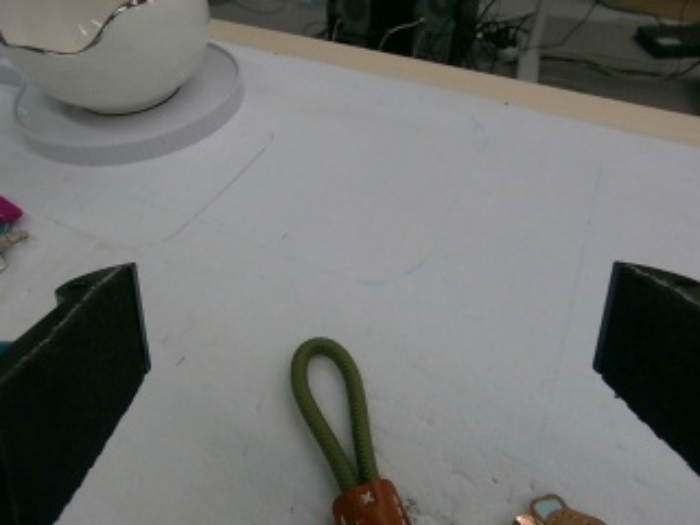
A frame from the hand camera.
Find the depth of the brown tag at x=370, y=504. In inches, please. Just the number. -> 6.2
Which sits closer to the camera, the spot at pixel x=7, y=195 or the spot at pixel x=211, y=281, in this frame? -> spot at pixel x=211, y=281
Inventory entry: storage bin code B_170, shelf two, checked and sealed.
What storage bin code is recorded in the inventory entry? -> The recorded storage bin code is B_170.
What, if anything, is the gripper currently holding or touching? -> Nothing; the jaws are open.
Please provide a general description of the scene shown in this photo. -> The photo shows a white work surface with faint marks, viewed from between two dark gripper jaws. A green cord loop with a stitched brown piece lies at the bottom, and a white bowl with a dark, wavy rim sits on a pale round base at the upper left. Cables and dark equipment are visible beyond the edge of the table.
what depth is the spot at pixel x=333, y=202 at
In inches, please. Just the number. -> 11.0
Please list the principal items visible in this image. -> Bowl, round base, cord loop, gripper jaws, table, cables.
